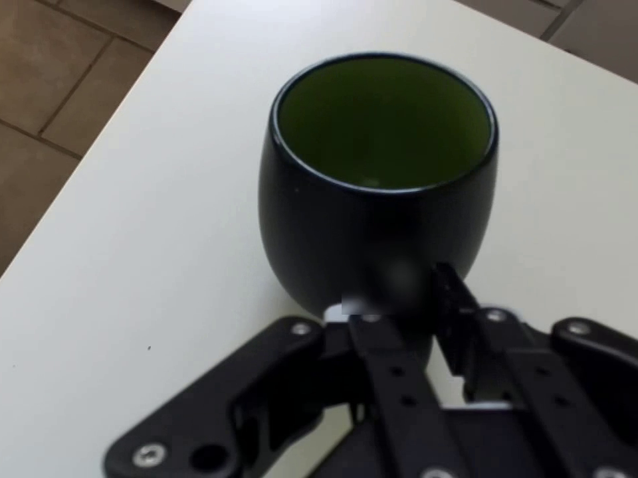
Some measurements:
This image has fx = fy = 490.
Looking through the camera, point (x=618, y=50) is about 76.7 cm away.
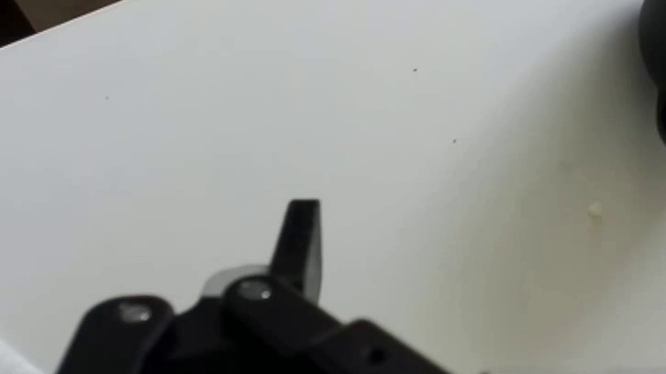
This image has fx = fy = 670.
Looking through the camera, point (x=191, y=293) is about 30.7 cm away.
